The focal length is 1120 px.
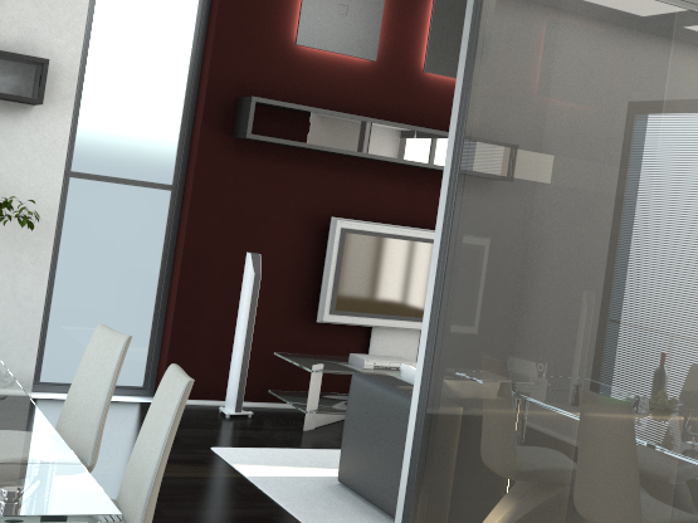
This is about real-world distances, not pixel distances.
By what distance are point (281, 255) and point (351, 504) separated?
2855 millimetres

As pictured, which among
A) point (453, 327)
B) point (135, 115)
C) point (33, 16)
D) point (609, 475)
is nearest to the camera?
point (609, 475)

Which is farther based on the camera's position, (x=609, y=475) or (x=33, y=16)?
(x=33, y=16)

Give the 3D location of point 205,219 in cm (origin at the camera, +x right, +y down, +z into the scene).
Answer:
(-104, -31, 830)

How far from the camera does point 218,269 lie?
839 cm

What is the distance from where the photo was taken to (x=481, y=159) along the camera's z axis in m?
4.02

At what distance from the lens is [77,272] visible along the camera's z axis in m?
8.19

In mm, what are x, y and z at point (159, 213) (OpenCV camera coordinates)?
(-1391, -362, 8386)

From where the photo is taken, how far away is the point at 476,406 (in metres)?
3.88

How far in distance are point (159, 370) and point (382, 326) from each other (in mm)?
1714

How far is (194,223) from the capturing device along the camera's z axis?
8.28m

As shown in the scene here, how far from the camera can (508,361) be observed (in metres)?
3.72

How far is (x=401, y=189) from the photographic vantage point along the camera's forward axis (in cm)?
894

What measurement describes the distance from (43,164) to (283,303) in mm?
2037

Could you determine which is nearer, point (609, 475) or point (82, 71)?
point (609, 475)

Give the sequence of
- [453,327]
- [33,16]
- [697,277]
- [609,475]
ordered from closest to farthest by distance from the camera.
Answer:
[697,277], [609,475], [453,327], [33,16]

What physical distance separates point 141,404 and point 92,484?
198 inches

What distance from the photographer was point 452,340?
4.07 meters

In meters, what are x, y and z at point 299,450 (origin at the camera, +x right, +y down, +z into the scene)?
(-0.31, 1.20, 7.27)

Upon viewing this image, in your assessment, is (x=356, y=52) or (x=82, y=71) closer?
(x=82, y=71)

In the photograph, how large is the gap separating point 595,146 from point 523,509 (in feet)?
3.86

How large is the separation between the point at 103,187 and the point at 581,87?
5.32 metres

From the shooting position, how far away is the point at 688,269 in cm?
297
